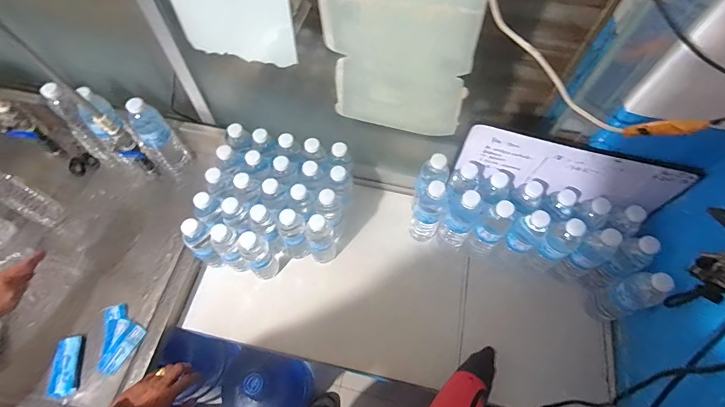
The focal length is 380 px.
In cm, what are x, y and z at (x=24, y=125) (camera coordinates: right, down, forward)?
(-74.3, -17.2, 83.3)

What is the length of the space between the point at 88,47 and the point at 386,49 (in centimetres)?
76.7

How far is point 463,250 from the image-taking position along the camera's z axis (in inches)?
34.60

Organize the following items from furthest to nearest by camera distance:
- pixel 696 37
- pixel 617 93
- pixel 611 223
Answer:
pixel 611 223, pixel 617 93, pixel 696 37

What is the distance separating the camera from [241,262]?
0.79m

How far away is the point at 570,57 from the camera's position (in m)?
0.81

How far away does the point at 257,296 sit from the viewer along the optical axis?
83.4 centimetres

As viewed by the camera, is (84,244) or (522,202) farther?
(84,244)

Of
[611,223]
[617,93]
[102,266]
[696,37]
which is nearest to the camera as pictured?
[696,37]

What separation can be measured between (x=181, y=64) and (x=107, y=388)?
64.1 cm

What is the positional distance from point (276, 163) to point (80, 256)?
476 mm

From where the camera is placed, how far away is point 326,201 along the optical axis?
2.497 ft

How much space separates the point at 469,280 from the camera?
886 millimetres

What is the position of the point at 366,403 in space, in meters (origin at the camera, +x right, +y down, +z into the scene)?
(0.015, 0.792, 1.503)

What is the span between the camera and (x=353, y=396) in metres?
1.51

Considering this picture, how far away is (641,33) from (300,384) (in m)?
1.31

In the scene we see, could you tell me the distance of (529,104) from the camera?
96.2 centimetres

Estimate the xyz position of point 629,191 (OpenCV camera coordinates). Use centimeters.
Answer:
(50.1, -2.3, 71.3)

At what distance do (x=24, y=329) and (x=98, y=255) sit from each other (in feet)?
0.61

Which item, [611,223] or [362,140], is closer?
[611,223]

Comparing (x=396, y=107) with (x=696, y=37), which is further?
(x=396, y=107)

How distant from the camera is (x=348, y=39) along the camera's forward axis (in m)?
0.61

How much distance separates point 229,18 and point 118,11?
1.490 ft
